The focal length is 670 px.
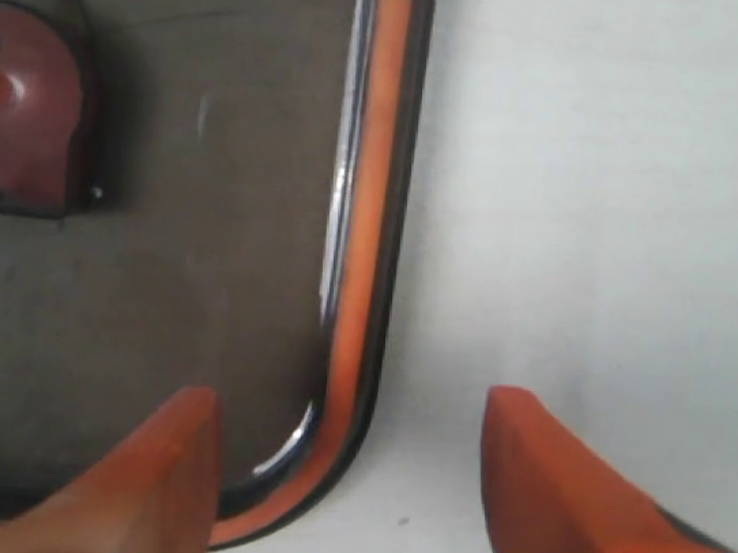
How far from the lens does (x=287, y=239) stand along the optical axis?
0.144m

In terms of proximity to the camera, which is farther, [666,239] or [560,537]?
[666,239]

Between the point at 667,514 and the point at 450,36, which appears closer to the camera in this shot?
the point at 667,514

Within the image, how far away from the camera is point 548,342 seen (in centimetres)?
15.8

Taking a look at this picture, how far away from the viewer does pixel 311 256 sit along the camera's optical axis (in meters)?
0.145

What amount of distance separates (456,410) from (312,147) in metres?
0.070

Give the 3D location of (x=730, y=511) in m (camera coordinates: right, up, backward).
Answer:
(0.091, -0.059, -0.173)

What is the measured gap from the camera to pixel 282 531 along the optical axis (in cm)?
16.2

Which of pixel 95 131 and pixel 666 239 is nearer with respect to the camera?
pixel 95 131

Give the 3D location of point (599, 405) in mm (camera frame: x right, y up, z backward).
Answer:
(55, -31, -163)

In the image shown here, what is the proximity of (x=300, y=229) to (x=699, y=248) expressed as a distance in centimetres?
9.2

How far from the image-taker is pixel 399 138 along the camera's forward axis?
0.434 feet

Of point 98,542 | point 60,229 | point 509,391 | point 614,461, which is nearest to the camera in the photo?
point 98,542

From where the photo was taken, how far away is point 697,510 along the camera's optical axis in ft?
0.564

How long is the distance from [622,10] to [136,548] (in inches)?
5.35

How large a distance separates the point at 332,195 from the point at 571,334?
65 mm

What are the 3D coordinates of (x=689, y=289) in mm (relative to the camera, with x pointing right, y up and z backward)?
(75, -3, -159)

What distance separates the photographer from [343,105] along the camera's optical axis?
0.138 metres

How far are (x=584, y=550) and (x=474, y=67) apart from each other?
10.0 cm

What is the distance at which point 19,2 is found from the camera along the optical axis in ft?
0.410

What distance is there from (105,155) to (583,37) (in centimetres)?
10.3

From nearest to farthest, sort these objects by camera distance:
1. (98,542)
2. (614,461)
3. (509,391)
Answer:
(98,542)
(509,391)
(614,461)

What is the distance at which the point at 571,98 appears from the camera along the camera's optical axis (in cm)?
14.6
